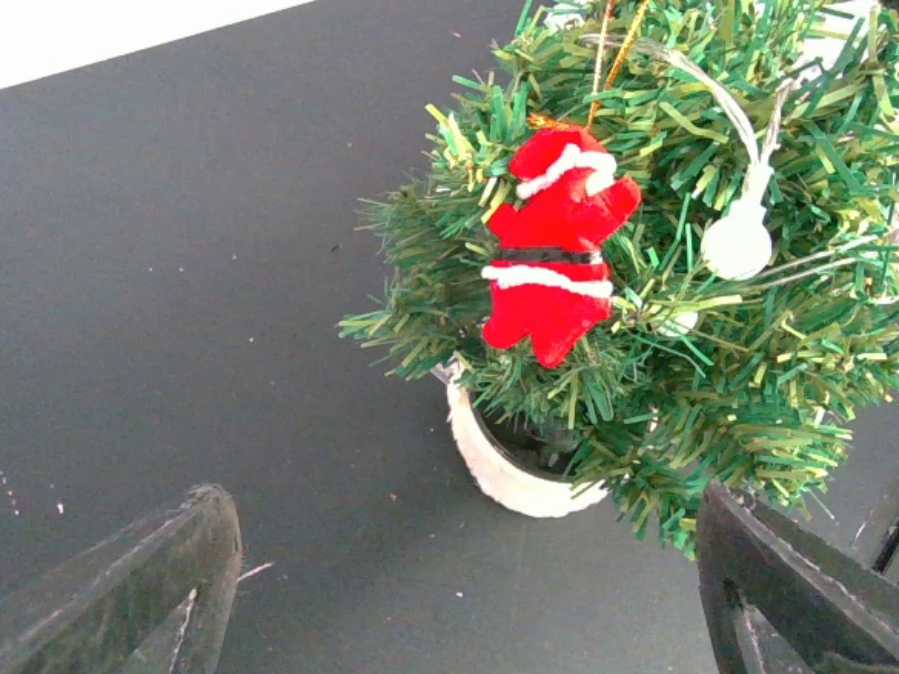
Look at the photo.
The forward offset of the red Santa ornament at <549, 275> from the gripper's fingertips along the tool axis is 61 mm.
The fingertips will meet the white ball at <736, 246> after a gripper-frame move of 60 mm right, 26 mm up and 59 mm forward.
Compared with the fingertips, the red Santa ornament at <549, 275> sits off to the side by 18 mm right.
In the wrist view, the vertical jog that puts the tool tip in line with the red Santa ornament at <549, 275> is 17 mm up.
